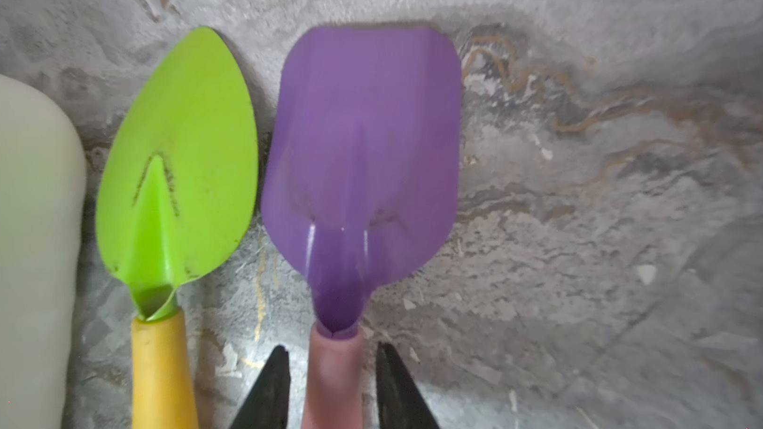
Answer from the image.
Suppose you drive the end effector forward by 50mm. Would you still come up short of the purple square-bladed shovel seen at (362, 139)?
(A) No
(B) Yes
A
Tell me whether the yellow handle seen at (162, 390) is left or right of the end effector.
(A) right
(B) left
B
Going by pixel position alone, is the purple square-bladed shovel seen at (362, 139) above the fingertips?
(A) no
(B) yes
B
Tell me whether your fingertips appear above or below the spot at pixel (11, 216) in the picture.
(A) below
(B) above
A
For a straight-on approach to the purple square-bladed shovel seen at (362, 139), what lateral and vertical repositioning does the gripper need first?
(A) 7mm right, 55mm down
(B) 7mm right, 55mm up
B
